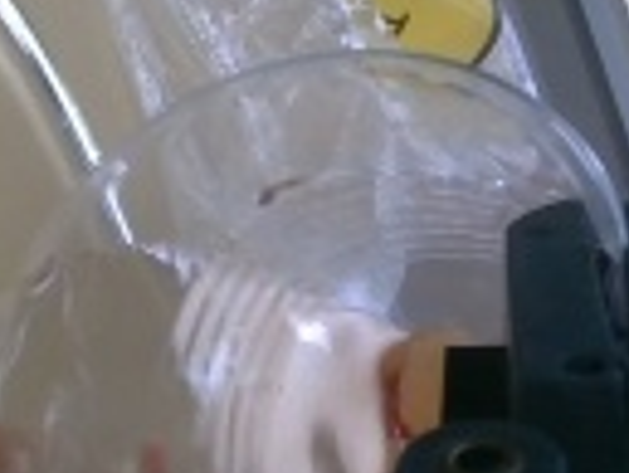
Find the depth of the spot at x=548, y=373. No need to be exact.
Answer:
8 centimeters
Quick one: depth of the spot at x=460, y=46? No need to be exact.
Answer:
40 centimeters
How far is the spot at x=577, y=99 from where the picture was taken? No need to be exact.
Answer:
172 centimeters
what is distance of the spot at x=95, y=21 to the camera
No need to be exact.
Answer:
25 centimeters
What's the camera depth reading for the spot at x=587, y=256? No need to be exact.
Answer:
10 centimeters
